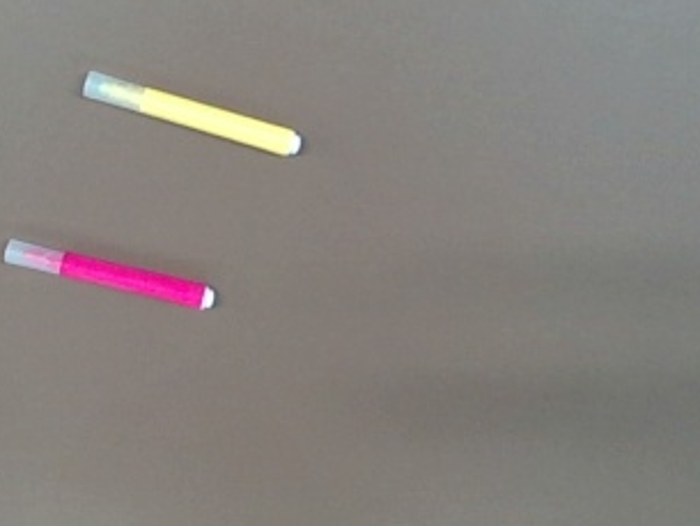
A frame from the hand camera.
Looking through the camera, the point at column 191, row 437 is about 585 millimeters away.
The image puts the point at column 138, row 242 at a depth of 547 millimeters.
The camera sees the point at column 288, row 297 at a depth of 568 millimeters.
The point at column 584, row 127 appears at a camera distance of 565 millimeters.
